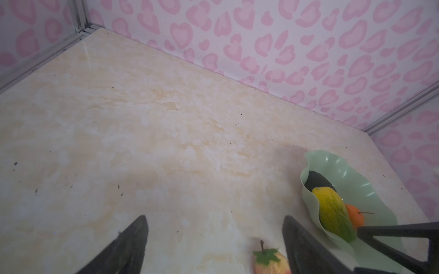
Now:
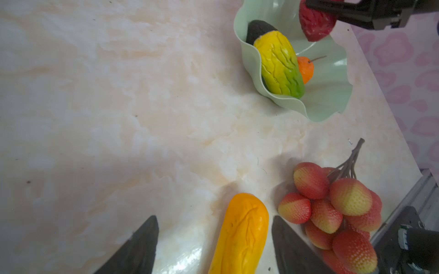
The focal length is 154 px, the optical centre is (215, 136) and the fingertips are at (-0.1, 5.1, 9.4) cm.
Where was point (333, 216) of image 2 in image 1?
out of view
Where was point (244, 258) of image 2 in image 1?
out of view
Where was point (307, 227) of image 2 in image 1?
out of view
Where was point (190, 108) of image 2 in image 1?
[262, 218]
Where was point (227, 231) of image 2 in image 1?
out of view
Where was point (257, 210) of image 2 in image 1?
out of view
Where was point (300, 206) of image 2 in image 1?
out of view
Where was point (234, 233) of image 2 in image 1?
out of view
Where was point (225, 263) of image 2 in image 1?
out of view
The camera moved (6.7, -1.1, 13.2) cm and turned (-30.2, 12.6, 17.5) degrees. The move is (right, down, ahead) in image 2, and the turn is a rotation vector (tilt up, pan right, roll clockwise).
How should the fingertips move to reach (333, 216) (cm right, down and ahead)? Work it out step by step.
Match in image 1: out of view, so can't triangulate
Depth ~ 17.8 cm
Right of the camera ~ 13.7 cm
Down from the camera ~ 8.7 cm
Offset = (right, down, depth) - fingertips = (13.7, 8.7, 17.8) - (-0.1, 5.1, 9.4) = (13.8, 3.6, 8.4) cm
If I closed now, would that point be between the fingertips? no
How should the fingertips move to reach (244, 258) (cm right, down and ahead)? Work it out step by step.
Match in image 1: out of view, so can't triangulate
Depth ~ 13.9 cm
Right of the camera ~ 2.7 cm
Down from the camera ~ 10.4 cm
Offset = (right, down, depth) - fingertips = (2.7, 10.4, 13.9) - (-0.1, 5.1, 9.4) = (2.8, 5.3, 4.5) cm
If I closed now, would that point be between the fingertips? no
